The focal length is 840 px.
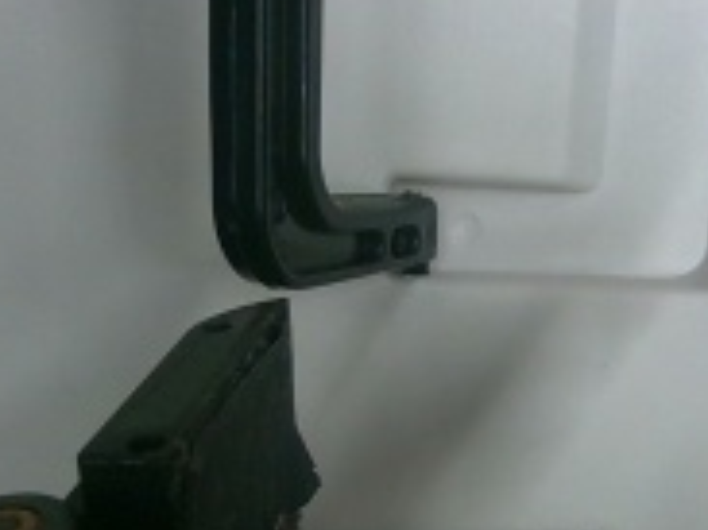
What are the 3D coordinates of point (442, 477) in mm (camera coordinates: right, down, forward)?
(15, 36, 137)

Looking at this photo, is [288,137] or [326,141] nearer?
[288,137]

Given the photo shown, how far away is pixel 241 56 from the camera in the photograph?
0.08 meters

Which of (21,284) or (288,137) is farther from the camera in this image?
(21,284)

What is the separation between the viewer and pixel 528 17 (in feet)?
0.42

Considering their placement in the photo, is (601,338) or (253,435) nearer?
(253,435)

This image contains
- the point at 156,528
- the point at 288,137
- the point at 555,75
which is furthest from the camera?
the point at 555,75

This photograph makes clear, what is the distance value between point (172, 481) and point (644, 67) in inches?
3.90

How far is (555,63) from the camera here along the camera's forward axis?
5.13 inches

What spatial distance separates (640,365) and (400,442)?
42 mm

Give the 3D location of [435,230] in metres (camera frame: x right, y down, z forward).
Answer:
(0.013, -0.005, 0.130)

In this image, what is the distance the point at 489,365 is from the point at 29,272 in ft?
0.24

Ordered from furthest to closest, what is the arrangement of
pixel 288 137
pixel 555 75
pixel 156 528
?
pixel 555 75 → pixel 288 137 → pixel 156 528

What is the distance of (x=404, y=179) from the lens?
0.13 m

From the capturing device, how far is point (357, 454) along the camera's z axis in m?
0.14

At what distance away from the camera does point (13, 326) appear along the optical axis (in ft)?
0.45

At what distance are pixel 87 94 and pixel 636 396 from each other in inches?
3.85

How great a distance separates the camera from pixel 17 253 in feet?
0.44

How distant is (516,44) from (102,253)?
71 millimetres

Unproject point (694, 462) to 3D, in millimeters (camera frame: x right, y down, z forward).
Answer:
(58, 34, 135)

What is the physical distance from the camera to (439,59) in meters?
0.13

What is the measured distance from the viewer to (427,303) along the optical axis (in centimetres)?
13.4
